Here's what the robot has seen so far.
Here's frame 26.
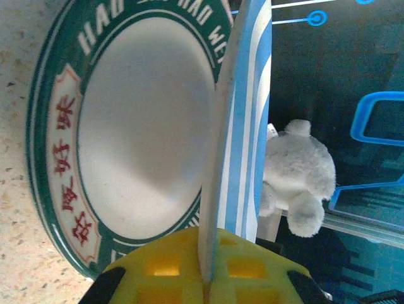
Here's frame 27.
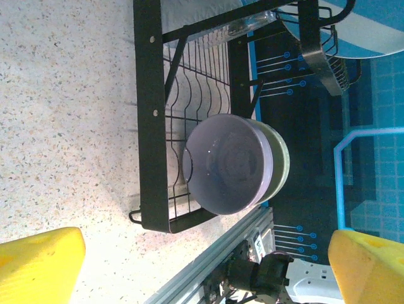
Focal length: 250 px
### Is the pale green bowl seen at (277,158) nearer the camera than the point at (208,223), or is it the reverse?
The pale green bowl seen at (277,158)

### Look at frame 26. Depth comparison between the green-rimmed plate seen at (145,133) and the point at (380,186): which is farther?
The point at (380,186)

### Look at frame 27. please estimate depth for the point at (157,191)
309mm

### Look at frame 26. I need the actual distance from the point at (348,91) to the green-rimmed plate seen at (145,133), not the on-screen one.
282mm

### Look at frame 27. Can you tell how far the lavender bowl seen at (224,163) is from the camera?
429mm

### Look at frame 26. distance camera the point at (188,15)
162mm

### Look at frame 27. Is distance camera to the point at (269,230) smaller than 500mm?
No

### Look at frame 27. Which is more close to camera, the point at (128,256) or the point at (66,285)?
The point at (66,285)

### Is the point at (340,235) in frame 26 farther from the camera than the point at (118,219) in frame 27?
Yes

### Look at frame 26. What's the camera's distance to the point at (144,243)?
166mm

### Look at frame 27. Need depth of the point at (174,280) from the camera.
415mm

